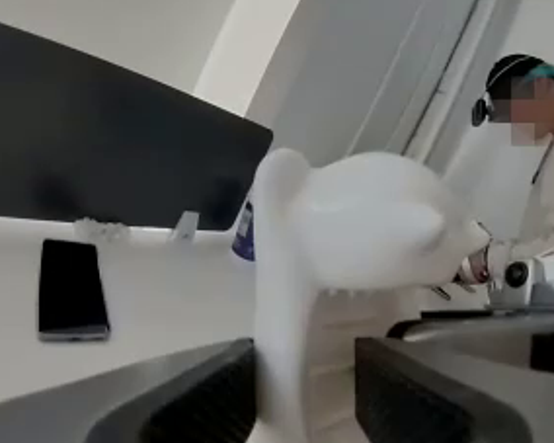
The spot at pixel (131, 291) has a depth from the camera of 0.367 metres.
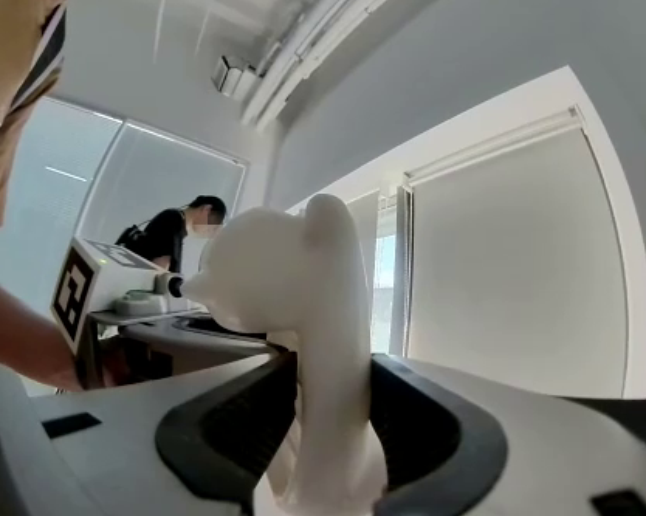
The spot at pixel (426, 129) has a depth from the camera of 0.732 metres.
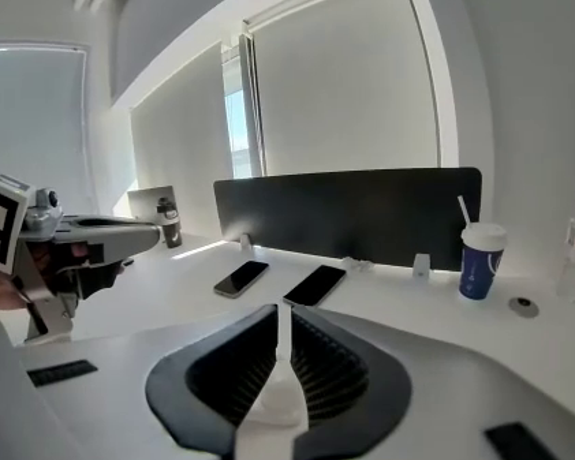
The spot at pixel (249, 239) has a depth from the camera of 0.725 metres.
